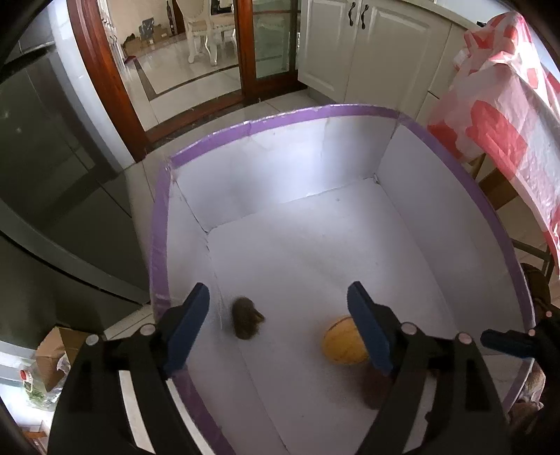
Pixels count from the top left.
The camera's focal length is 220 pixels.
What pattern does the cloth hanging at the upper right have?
Red and white checks
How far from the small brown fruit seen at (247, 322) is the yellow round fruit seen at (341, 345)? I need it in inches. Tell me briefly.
Around 3.5 inches.
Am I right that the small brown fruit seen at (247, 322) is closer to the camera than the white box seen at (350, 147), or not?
Yep
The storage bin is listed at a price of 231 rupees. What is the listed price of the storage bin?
231 rupees
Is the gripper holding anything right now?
No, its fingers are open and it doesn't appear to be holding anything.
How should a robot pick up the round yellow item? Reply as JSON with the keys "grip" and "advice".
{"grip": "gentle", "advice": "Close the fingers evenly on both sides and lift slowly so it is not bruised or rolled away."}
